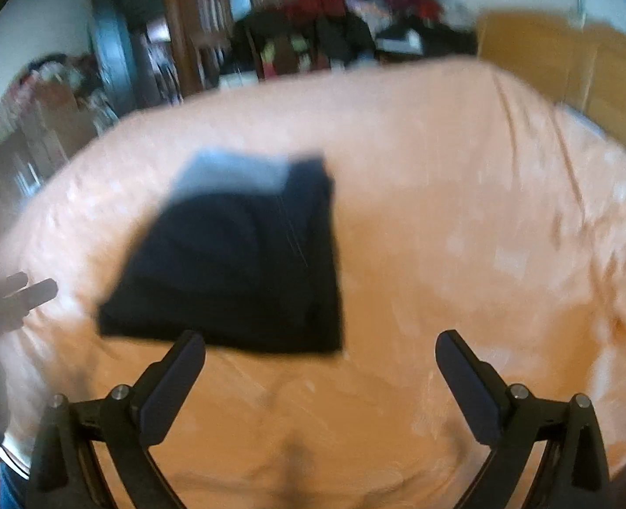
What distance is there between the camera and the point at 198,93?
1723 millimetres

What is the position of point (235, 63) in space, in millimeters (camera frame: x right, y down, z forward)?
(-483, -1186, 1299)

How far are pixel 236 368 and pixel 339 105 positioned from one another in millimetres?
713

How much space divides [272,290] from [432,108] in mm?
616

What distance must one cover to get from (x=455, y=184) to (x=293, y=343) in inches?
12.81

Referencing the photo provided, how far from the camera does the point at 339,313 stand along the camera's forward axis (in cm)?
23.9

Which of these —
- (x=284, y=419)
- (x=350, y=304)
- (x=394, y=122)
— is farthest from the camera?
(x=394, y=122)

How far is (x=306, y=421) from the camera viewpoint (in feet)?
0.57

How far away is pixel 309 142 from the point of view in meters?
0.51

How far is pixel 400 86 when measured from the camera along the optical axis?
74.2 cm

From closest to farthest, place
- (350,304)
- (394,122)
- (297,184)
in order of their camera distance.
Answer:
(350,304) < (297,184) < (394,122)

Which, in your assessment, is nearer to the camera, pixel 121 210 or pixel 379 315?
pixel 379 315

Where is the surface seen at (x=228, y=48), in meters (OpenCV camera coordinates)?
(-0.524, -1.263, 1.222)

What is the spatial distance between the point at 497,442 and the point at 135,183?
65.4 cm

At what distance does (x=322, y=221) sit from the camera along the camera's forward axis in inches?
11.74

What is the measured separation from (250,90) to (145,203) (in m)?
0.80

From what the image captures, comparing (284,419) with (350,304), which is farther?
(350,304)

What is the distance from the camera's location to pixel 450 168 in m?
0.38

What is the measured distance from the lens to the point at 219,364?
0.663 ft

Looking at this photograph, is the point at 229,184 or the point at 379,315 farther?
the point at 229,184

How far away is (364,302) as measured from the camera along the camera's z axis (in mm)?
244

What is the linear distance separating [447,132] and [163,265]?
560 mm

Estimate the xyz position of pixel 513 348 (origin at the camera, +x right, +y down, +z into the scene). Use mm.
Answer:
(186, 86, 186)
